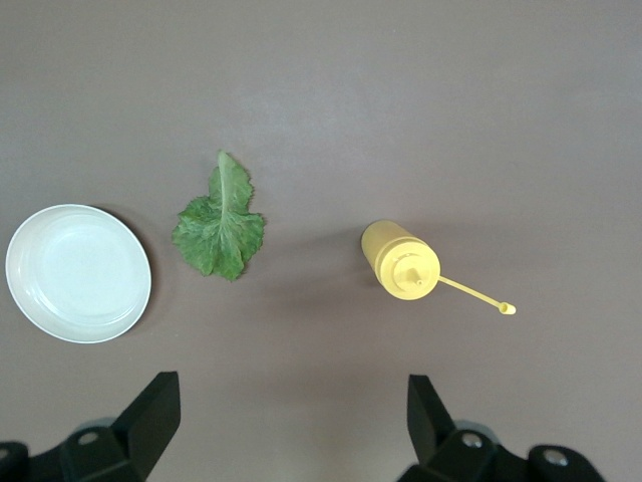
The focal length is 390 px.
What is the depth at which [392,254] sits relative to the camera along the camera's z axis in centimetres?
38.6

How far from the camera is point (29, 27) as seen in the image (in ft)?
1.632

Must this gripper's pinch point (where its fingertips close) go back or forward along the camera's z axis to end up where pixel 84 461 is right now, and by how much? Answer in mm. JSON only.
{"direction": "back", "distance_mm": 67}

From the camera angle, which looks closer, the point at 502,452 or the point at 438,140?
the point at 502,452

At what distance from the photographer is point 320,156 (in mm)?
529

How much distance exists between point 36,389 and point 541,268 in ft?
2.554

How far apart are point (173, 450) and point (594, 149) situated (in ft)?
2.522

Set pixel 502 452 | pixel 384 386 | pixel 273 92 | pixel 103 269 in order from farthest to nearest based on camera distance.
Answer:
1. pixel 384 386
2. pixel 103 269
3. pixel 273 92
4. pixel 502 452

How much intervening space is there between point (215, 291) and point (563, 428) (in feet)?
1.909

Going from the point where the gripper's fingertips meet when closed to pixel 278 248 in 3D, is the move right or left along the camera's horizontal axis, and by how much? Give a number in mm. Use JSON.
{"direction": "left", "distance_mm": 53}

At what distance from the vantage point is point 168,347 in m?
0.579

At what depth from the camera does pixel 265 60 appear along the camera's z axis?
506mm

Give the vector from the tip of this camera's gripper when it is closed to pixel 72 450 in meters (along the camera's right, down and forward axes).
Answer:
(-0.055, -0.005, -0.063)

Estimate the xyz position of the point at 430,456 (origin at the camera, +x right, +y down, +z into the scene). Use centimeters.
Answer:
(3.2, 6.4, 11.5)

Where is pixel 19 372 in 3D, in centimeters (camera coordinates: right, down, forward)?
(-46.1, 19.6, 58.3)

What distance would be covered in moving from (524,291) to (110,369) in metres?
0.629

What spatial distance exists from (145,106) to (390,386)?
1.743 ft

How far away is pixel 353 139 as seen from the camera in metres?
0.525

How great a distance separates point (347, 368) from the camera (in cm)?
58.6

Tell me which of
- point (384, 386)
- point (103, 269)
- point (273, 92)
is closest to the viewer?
point (273, 92)

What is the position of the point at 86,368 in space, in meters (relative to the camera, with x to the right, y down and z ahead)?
(-0.359, 0.190, 0.583)

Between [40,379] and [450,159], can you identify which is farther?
[40,379]

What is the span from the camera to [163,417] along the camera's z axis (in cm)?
13.4

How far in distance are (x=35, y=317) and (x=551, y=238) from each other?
747 mm

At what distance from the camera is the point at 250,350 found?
1.905 ft

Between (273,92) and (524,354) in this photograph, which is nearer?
(273,92)

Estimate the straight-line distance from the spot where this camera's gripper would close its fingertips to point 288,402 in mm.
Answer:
472
